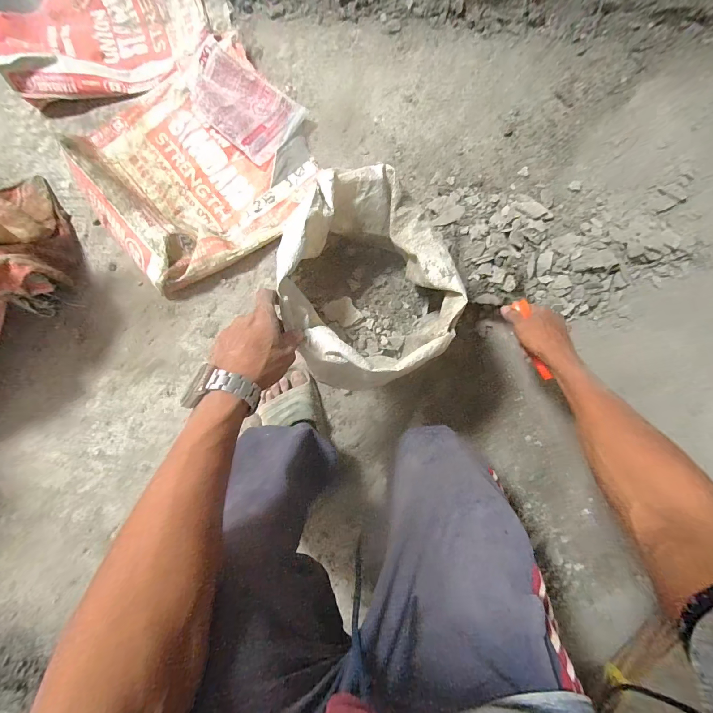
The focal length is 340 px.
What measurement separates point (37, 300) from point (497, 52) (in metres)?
1.102

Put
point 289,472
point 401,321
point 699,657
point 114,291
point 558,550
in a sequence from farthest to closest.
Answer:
point 114,291, point 558,550, point 401,321, point 289,472, point 699,657

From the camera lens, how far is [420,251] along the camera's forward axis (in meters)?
0.467

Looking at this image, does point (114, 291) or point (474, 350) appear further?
point (114, 291)

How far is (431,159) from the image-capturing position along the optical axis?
0.719 m

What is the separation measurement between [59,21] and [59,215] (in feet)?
1.482

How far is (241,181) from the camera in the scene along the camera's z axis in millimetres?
732

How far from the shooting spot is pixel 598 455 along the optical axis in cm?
36.6

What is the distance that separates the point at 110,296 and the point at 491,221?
822 millimetres

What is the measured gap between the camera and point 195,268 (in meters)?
0.672

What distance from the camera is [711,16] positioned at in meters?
0.677

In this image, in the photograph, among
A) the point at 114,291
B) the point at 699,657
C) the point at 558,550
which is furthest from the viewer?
the point at 114,291

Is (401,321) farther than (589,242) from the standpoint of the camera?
No

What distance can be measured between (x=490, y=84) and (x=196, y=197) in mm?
678

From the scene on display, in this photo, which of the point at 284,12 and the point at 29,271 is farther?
the point at 284,12

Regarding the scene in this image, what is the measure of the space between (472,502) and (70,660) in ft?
1.262

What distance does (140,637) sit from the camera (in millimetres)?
184

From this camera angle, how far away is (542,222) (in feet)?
2.168

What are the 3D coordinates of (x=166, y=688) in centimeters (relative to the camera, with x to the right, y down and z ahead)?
(-10.4, 18.2, 18.6)

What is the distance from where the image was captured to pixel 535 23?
723 millimetres

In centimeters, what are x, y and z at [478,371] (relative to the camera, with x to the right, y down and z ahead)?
(24.0, 2.9, 66.4)

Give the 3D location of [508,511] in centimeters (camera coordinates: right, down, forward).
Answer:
(19.4, 19.7, 43.1)

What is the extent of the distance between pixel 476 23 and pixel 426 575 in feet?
3.461
